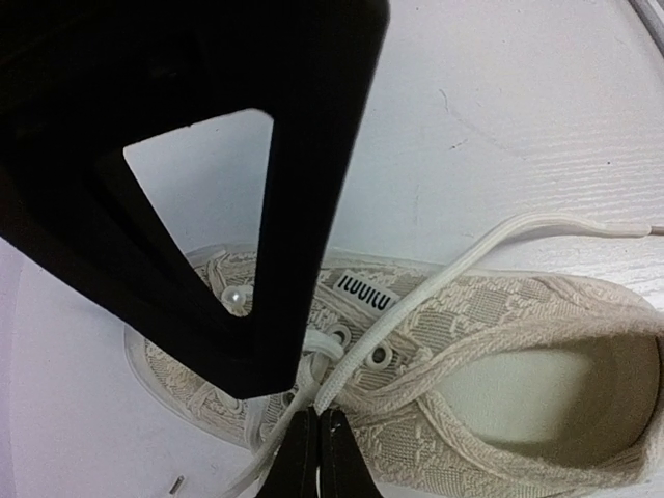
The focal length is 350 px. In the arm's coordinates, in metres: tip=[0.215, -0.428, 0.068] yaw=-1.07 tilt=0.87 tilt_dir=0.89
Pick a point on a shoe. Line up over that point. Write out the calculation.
Shoe: pixel (480, 383)
Spot straight below the gripper: (383, 399)
Gap right in the image ≈ 0.045 m
Gap up in the image ≈ 0.009 m
Image right, in the arm's axes = (cos(yaw), sin(yaw)) = (cos(-1.07), sin(-1.07)) = (0.480, -0.877)
Image up, in the arm's axes = (-sin(yaw), cos(yaw)) = (0.877, 0.480)
Move = gap right * image right + gap up * image up = 0.045 * (0.480, -0.877) + 0.009 * (0.877, 0.480) = (0.029, -0.035) m
New position = tip + move = (0.215, -0.428) + (0.029, -0.035) = (0.244, -0.463) m
Length of the move = sqrt(0.029^2 + (-0.035)^2) = 0.045 m
Lined up before the move (within 0.02 m)? 0.045 >= 0.02, so no
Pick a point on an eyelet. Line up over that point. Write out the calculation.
Eyelet: pixel (379, 360)
Spot straight below the gripper: (383, 399)
Gap right in the image ≈ 0.016 m
Gap up in the image ≈ 0.017 m
Image right, in the arm's axes = (cos(yaw), sin(yaw)) = (cos(-1.07), sin(-1.07)) = (0.480, -0.877)
Image up, in the arm's axes = (-sin(yaw), cos(yaw)) = (0.877, 0.480)
Move = gap right * image right + gap up * image up = 0.016 * (0.480, -0.877) + 0.017 * (0.877, 0.480) = (0.023, -0.006) m
New position = tip + move = (0.215, -0.428) + (0.023, -0.006) = (0.238, -0.434) m
Length of the move = sqrt(0.023^2 + (-0.006)^2) = 0.024 m
Lined up before the move (within 0.02 m)? 0.024 >= 0.02, so no
